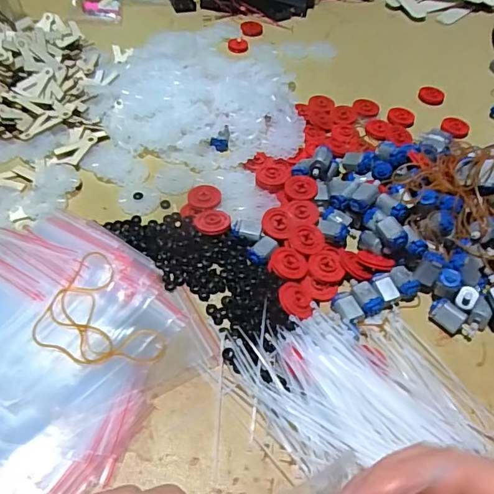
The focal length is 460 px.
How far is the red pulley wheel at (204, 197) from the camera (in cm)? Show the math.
Edges: (187, 197), (221, 197)
True size ≈ 3.4 cm
Size in the image = 221 - 187 = 34 px
Distance from the camera = focal length · true size / size in the image = 460 · 3.4 / 34 = 46.0 cm
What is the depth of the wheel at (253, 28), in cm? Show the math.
Edges: (240, 28), (262, 28)
True size ≈ 3.3 cm
Size in the image = 262 - 240 = 22 px
Distance from the camera = focal length · true size / size in the image = 460 · 3.3 / 22 = 69.0 cm
